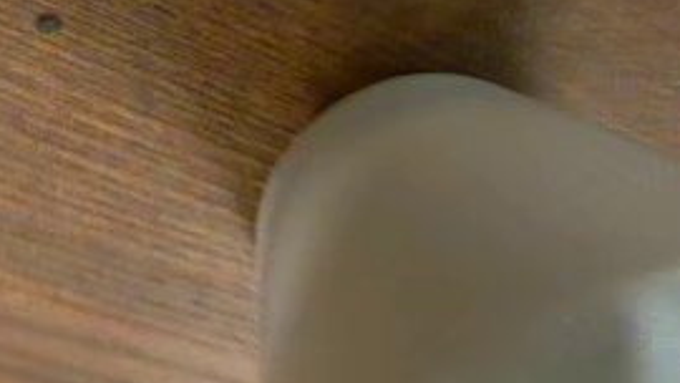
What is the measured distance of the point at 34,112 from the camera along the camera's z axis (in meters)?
0.136

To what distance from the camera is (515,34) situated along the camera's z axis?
0.150 meters

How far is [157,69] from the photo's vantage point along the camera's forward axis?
0.138 metres

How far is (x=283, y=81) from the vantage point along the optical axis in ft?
0.472

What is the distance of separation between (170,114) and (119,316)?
4.3 centimetres

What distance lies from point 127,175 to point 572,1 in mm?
85

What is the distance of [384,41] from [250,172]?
33 millimetres

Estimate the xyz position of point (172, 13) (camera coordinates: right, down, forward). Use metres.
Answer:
(-0.028, -0.030, 0.135)

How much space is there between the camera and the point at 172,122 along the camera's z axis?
143mm

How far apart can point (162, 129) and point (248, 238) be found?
27 mm

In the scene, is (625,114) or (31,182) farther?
(625,114)

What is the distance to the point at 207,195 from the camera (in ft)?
0.492

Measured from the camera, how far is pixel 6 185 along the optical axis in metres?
0.140

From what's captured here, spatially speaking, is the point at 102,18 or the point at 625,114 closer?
the point at 102,18

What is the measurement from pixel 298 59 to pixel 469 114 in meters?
0.032

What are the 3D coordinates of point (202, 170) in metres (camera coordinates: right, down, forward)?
(-0.025, -0.004, 0.148)

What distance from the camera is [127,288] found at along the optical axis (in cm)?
15.5

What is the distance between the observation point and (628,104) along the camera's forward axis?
16.2 centimetres

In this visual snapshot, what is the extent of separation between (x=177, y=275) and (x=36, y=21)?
0.055 metres

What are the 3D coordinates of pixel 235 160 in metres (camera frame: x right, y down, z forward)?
(-0.019, -0.006, 0.148)
